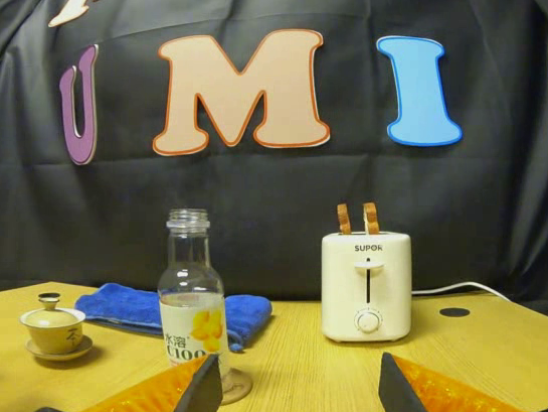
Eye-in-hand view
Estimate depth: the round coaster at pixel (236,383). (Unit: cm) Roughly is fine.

32 centimetres

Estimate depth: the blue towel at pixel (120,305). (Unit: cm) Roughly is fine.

47 centimetres

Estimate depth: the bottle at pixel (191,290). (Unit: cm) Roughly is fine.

28 centimetres

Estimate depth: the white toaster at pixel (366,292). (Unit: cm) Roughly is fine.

43 centimetres

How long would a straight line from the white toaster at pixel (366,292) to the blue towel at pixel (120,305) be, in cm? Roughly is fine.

41 centimetres

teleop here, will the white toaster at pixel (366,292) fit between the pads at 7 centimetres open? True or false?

false

